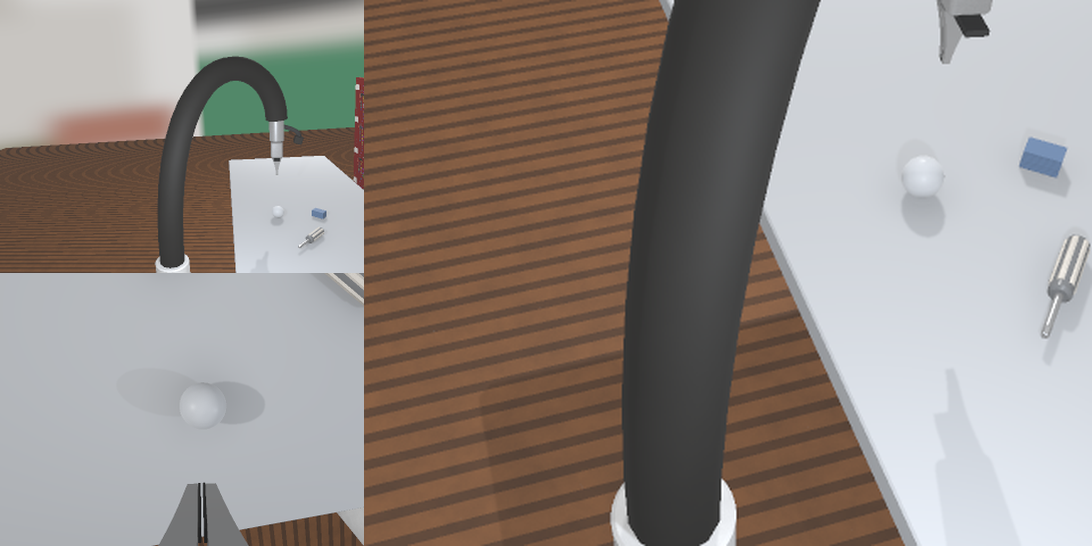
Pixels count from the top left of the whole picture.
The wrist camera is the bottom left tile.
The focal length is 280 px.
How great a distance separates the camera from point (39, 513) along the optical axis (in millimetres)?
294

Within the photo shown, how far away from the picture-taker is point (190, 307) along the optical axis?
9.30 inches

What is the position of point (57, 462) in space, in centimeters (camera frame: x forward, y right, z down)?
(27.8, -11.7, 5.1)

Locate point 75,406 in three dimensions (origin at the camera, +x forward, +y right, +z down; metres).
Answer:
(0.262, -0.095, -0.002)

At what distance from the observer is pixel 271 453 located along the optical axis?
27.1cm

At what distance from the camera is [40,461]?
0.912 ft

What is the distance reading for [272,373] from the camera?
0.249 m

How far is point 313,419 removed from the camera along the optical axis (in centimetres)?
26.0

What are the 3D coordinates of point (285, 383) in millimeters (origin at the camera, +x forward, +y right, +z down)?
(251, 96, -23)

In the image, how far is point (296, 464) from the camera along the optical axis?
273 millimetres

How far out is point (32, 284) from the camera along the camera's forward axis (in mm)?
235

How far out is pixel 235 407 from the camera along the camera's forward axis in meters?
0.259
